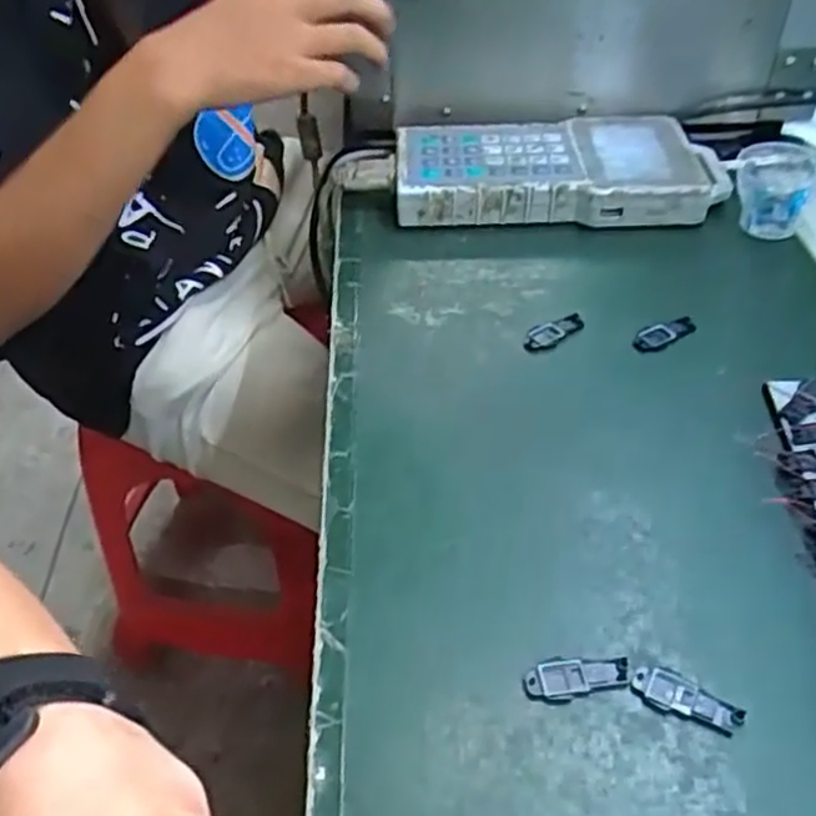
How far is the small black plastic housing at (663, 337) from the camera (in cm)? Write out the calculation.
Edge pixels: (632, 345), (695, 326)
Actual span ≈ 3.8 cm
Span in pixels = √((695 − 632)² + (345 − 326)²) = 66 px
Focal length ≈ 830 px
Distance from the camera = focal length × actual span / span in pixels = 830 × 3.8 / 66 = 47.8 cm
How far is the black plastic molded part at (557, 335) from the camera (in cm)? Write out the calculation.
Edge pixels: (523, 344), (584, 323)
Actual span ≈ 3.7 cm
Span in pixels = √((584 − 523)² + (344 − 323)²) = 65 px
Distance from the camera = focal length × actual span / span in pixels = 830 × 3.7 / 65 = 47.2 cm
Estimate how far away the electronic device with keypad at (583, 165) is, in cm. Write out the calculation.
Edge pixels: (396, 174), (728, 174)
Actual span ≈ 23.1 cm
Span in pixels = 728 − 396 = 332 px
Distance from the camera = focal length × actual span / span in pixels = 830 × 23.1 / 332 = 57.8 cm
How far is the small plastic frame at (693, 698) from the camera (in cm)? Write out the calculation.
Edge pixels: (634, 673), (741, 726)
Actual span ≈ 4.5 cm
Span in pixels = √((741 − 634)² + (726 − 673)²) = 119 px
Distance from the camera = focal length × actual span / span in pixels = 830 × 4.5 / 119 = 31.4 cm
